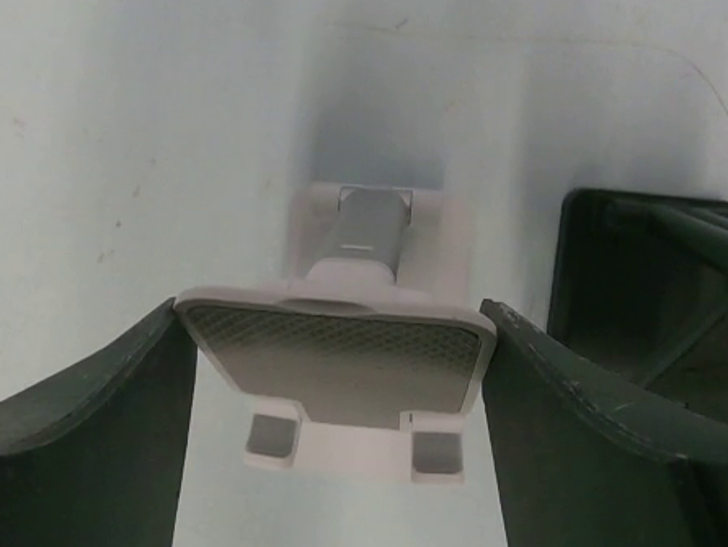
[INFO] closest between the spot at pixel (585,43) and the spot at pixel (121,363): The spot at pixel (121,363)
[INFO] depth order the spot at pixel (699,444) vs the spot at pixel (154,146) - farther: The spot at pixel (154,146)
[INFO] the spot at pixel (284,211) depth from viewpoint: 26 cm
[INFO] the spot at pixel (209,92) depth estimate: 25 cm
